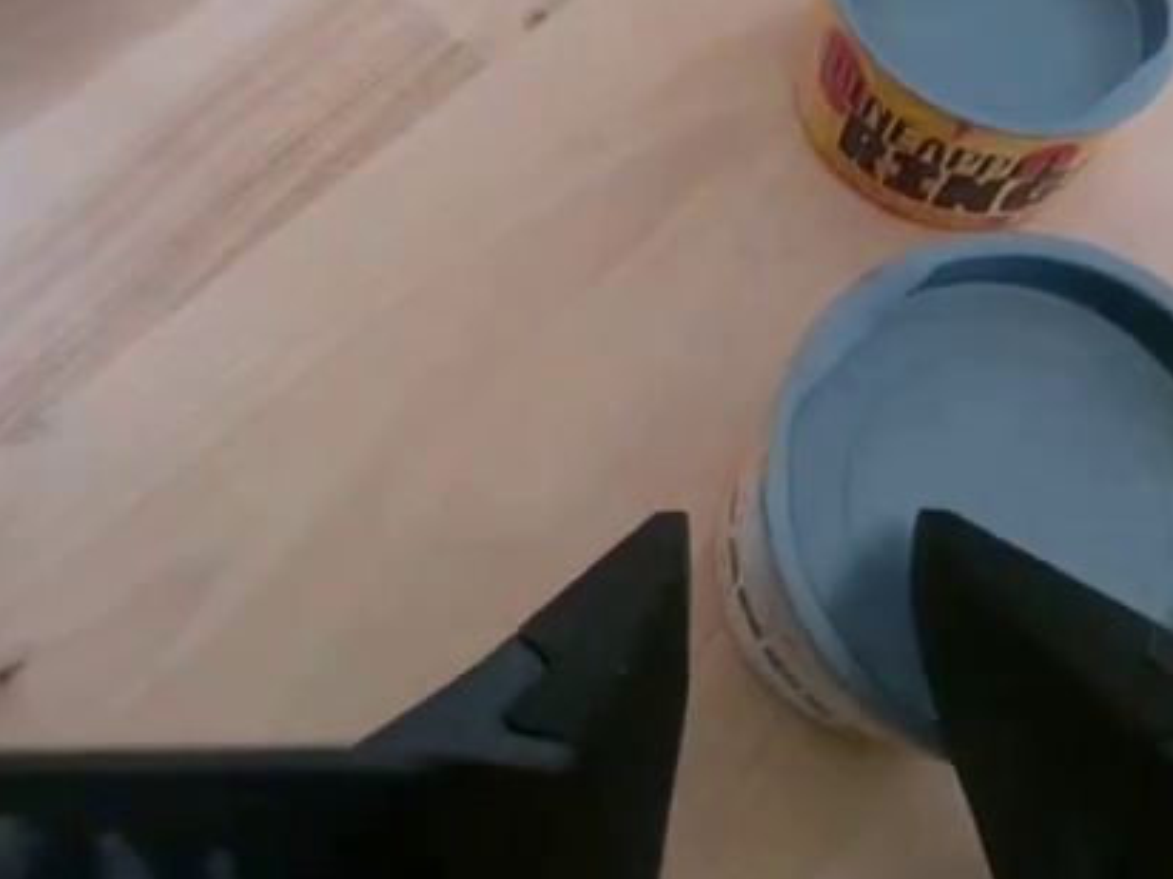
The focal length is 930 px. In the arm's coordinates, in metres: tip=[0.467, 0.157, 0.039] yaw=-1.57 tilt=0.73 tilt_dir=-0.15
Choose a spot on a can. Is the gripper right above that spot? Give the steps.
Can: pixel (997, 18)
Where the gripper would land: (810, 565)
Error right in the picture: about 0.041 m
Error up in the picture: about 0.102 m
Picture right, in the arm's axes = (cos(yaw), sin(yaw)) = (cos(-1.57), sin(-1.57)) = (0.001, -1.000)
Picture up, in the arm's axes = (-sin(yaw), cos(yaw)) = (1.000, 0.001)
Move = error right * picture right + error up * picture up = 0.041 * (0.001, -1.000) + 0.102 * (1.000, 0.001) = (0.102, -0.041) m
Target = tip + move = (0.467, 0.157) + (0.102, -0.041) = (0.569, 0.116) m
Length of the move = sqrt(0.102^2 + (-0.041)^2) = 0.110 m
Lined up (within 0.02 m)? 0.110 >= 0.02, so no
